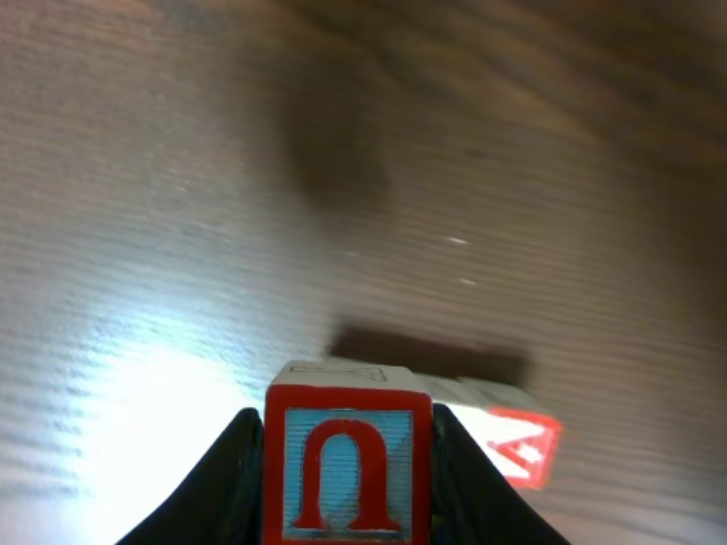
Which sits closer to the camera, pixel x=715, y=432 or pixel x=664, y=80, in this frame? Pixel x=664, y=80.
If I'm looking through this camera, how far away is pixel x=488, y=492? 64 millimetres.
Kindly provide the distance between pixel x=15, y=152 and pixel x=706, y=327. 301 millimetres.
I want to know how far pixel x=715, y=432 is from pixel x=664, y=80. 170 millimetres.
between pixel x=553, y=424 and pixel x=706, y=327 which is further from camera Pixel x=706, y=327.
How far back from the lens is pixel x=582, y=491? 239 millimetres.
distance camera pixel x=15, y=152 166 millimetres.
